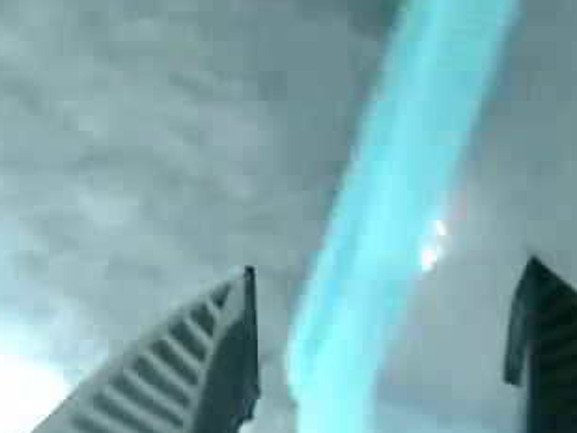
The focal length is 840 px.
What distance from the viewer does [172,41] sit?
138 mm

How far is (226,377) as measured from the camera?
0.111 metres

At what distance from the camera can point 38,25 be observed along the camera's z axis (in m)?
0.138

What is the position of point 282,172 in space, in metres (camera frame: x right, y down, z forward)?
(-0.001, -0.008, 0.146)

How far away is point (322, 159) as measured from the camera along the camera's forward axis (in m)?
0.145

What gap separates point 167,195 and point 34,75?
0.096ft

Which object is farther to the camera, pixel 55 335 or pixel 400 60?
pixel 55 335

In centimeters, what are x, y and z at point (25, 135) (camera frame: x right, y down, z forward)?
(-4.4, -1.4, 14.6)

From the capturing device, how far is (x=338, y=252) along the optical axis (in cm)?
15.1

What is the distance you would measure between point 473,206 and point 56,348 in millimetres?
82

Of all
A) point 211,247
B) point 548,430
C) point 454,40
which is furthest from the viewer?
point 211,247

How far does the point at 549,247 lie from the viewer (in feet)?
0.492

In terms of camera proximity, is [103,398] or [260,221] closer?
[103,398]

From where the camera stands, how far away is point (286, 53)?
5.41 inches

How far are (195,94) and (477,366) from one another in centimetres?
7.4

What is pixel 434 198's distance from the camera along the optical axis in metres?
0.144

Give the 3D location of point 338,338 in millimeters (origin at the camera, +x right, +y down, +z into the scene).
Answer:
(9, 22, 154)

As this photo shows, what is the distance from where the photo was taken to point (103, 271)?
15.6 centimetres

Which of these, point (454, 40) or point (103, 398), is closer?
point (103, 398)

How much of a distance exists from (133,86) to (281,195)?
0.031 m

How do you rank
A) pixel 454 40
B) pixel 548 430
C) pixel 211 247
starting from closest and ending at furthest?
pixel 548 430
pixel 454 40
pixel 211 247

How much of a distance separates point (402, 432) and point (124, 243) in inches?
2.59
